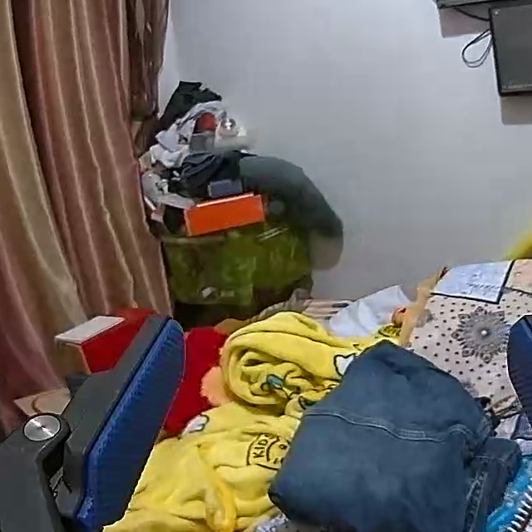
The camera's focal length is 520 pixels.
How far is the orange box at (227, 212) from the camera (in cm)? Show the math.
Physical size ≈ 27.4 cm
Edge pixels: (185, 221), (263, 205)
Apparent size = sqrt((263 - 185)^2 + (221 - 205)^2) = 80 px
Depth = focal length * physical size / apparent size = 520 * 27.4 / 80 = 178.1 cm
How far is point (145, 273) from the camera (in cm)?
191.8
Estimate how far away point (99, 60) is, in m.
1.886
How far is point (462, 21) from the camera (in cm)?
164.0
